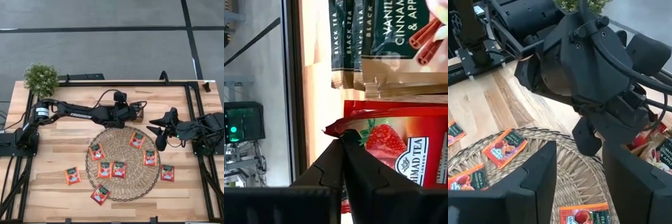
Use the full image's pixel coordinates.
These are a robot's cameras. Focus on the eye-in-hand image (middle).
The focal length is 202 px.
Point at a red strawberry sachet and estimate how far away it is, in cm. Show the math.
Pixel: (405, 149)
Endpoints: (331, 125), (441, 148)
Size in pixels = sqrt((441 - 331)**2 + (148 - 125)**2) = 112 px
Physical size ~ 6.3 cm
Distance from the camera = focal length * physical size / size in pixels = 202 * 6.3 / 112 = 11.4 cm
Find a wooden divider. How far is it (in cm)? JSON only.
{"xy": [436, 98], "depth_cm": 9.6}
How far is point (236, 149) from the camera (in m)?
2.571
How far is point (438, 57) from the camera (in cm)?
9.2
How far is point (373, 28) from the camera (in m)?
0.095
